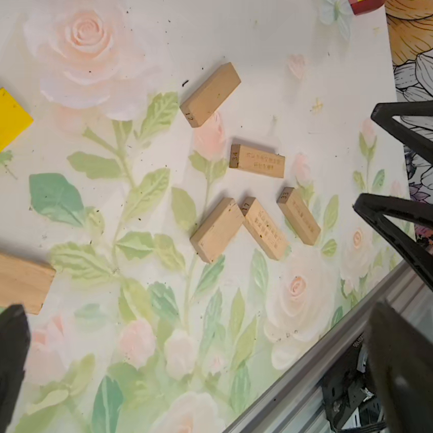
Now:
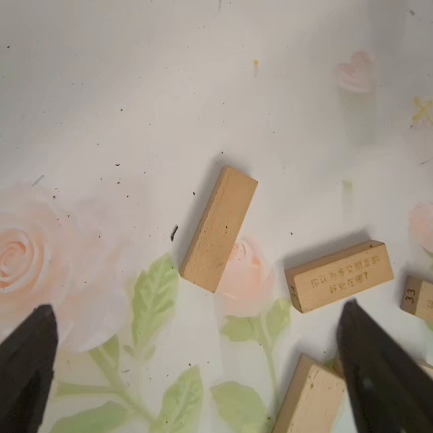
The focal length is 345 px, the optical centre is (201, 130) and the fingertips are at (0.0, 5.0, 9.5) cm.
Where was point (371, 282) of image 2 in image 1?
[272, 173]
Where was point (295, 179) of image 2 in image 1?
[253, 97]
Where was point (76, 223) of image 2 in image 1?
[133, 37]
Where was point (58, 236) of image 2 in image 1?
[120, 37]
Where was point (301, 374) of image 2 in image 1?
[223, 204]
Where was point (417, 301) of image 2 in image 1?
[288, 198]
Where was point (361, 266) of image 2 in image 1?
[272, 161]
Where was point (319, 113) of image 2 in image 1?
[275, 72]
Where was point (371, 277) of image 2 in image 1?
[273, 170]
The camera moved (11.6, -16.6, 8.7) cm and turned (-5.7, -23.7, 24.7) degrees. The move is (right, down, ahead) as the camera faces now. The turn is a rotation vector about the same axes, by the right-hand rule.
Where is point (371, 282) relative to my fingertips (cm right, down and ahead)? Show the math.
Same point in image 1: (272, 173)
Lens distortion: small
Without the rotation = (272, 173) rotated by (5.7, 23.7, -24.7) degrees = (447, 69)
Parallax in y = 69 - 282 = -213 px
Pixels from centre = 69 - 130 = -61 px
Depth = (focal length * move down - pixels from centre * move ahead) / parallax = (345 * (-16.6) - (-61) * 8.7) / (-213) = (-5727 - (-530.7)) / (-213) = -5196.3 / (-213) = 24.4 cm
Right of the camera: about 12.0 cm
Down from the camera: about 10.1 cm
Offset = (right, down, depth) - fingertips = (12.0, 10.1, 24.4) - (0.0, 5.0, 9.5) = (12.0, 5.1, 14.9) cm
Between the fingers? no
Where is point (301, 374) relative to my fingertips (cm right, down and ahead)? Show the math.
Same point in image 1: (223, 204)
Lens distortion: small
Without the rotation = (223, 204) rotated by (5.7, 23.7, -24.7) degrees = (400, 126)
Parallax in y = 126 - 374 = -248 px
Pixels from centre = 126 - 130 = -4 px
Depth = (focal length * move down - pixels from centre * move ahead) / parallax = (345 * (-16.6) - (-4) * 8.7) / (-248) = (-5727 - (-34.8)) / (-248) = -5692.2 / (-248) = 23.0 cm
Right of the camera: about 6.7 cm
Down from the camera: about 15.3 cm
Offset = (right, down, depth) - fingertips = (6.7, 15.3, 23.0) - (0.0, 5.0, 9.5) = (6.7, 10.3, 13.5) cm
Between the fingers? no
